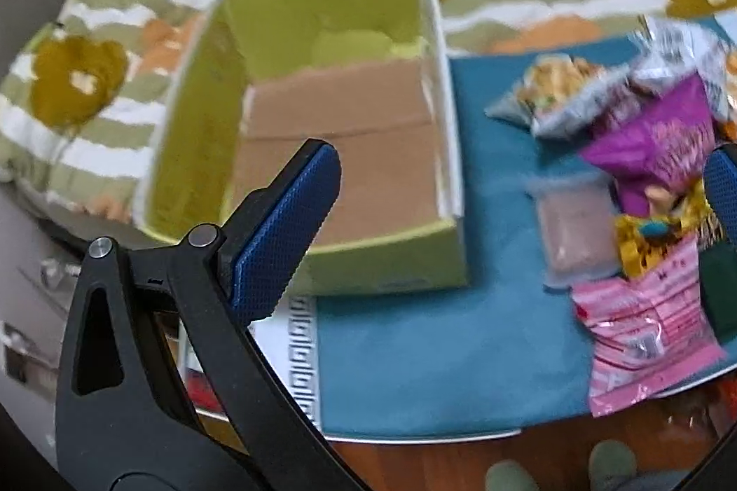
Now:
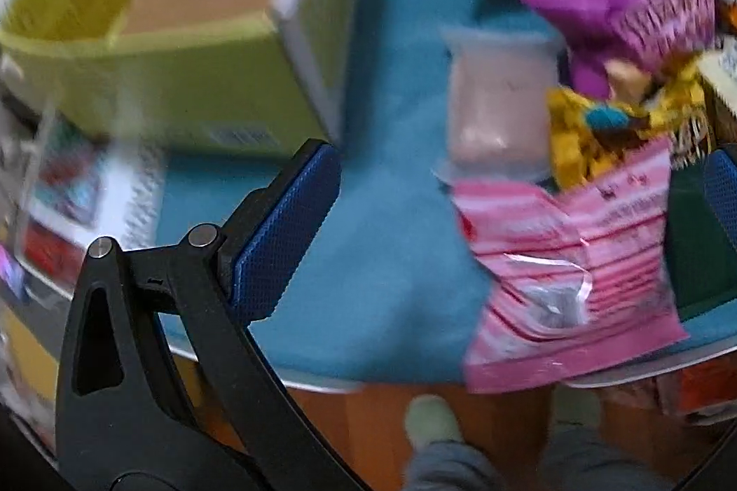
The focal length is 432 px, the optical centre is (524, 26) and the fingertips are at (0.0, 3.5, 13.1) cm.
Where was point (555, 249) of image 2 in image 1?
[637, 314]
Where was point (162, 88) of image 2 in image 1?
[348, 267]
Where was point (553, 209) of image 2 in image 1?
[631, 290]
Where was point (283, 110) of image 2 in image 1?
[443, 265]
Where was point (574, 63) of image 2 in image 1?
[621, 190]
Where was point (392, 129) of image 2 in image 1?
[500, 256]
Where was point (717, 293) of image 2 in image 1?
out of view
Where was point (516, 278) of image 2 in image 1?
[617, 335]
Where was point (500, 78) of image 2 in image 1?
[574, 210]
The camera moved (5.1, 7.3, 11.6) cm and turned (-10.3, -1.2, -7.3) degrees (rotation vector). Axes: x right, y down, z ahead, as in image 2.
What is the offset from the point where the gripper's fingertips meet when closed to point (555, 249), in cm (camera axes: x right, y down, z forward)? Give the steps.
In image 1: (637, 314)
Lens distortion: too large to triangulate
Depth ≈ 18.8 cm
Right of the camera ≈ 1.5 cm
Down from the camera ≈ 10.8 cm
Offset = (right, down, depth) − fingertips = (1.5, 10.8, 18.8) − (0.0, 3.5, 13.1) = (1.5, 7.3, 5.7) cm
If I closed now, would that point be between the fingertips? no
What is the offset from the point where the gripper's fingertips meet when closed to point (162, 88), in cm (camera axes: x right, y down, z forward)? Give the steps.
In image 1: (348, 267)
Lens distortion: too large to triangulate
Depth ≈ 16.2 cm
Right of the camera ≈ -18.6 cm
Down from the camera ≈ 3.2 cm
Offset = (right, down, depth) − fingertips = (-18.6, 3.2, 16.2) − (0.0, 3.5, 13.1) = (-18.6, -0.3, 3.1) cm
If I closed now, would that point be between the fingertips? no
